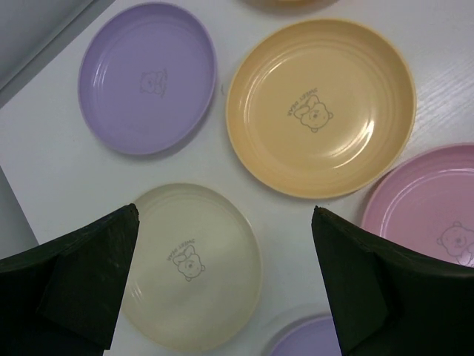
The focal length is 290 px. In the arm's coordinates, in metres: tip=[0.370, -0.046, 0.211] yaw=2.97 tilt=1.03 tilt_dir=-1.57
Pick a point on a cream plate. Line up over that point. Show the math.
Cream plate: at (321, 100)
Where the gripper would land: (281, 216)
Gap right in the image ≈ 0.051 m
Gap up in the image ≈ 0.132 m
Image right, in the arm's axes = (cos(yaw), sin(yaw)) = (cos(2.97), sin(2.97)) = (-0.985, 0.171)
Image up, in the arm's axes = (-sin(yaw), cos(yaw)) = (-0.171, -0.985)
Move = gap right × image right + gap up × image up = 0.051 × (-0.985, 0.171) + 0.132 × (-0.171, -0.985) = (-0.073, -0.121) m
Target = tip + move = (0.370, -0.046) + (-0.073, -0.121) = (0.297, -0.167) m
Distance to move = √((-0.073)² + (-0.121)²) = 0.141 m
Lined up before moving (within 0.02 m)? 0.141 ≥ 0.02, so no
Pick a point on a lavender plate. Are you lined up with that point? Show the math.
Lavender plate: at (147, 77)
Where the gripper would land: (281, 216)
Gap right in the image ≈ -0.173 m
Gap up in the image ≈ 0.187 m
Image right, in the arm's axes = (cos(yaw), sin(yaw)) = (cos(2.97), sin(2.97)) = (-0.985, 0.171)
Image up, in the arm's axes = (-sin(yaw), cos(yaw)) = (-0.171, -0.985)
Move = gap right × image right + gap up × image up = -0.173 × (-0.985, 0.171) + 0.187 × (-0.171, -0.985) = (0.138, -0.214) m
Target = tip + move = (0.370, -0.046) + (0.138, -0.214) = (0.508, -0.260) m
Distance to move = √(0.138² + (-0.214)²) = 0.255 m
Lined up (within 0.02 m)? 0.255 ≥ 0.02, so no
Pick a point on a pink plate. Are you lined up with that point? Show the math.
Pink plate: at (420, 208)
Where the gripper would land: (281, 216)
Gap right in the image ≈ 0.145 m
Gap up in the image ≈ 0.007 m
Image right, in the arm's axes = (cos(yaw), sin(yaw)) = (cos(2.97), sin(2.97)) = (-0.985, 0.171)
Image up, in the arm's axes = (-sin(yaw), cos(yaw)) = (-0.171, -0.985)
Move = gap right × image right + gap up × image up = 0.145 × (-0.985, 0.171) + 0.007 × (-0.171, -0.985) = (-0.144, 0.018) m
Target = tip + move = (0.370, -0.046) + (-0.144, 0.018) = (0.226, -0.028) m
Distance to move = √((-0.144)² + 0.018²) = 0.145 m
Lined up (within 0.02 m)? 0.145 ≥ 0.02, so no
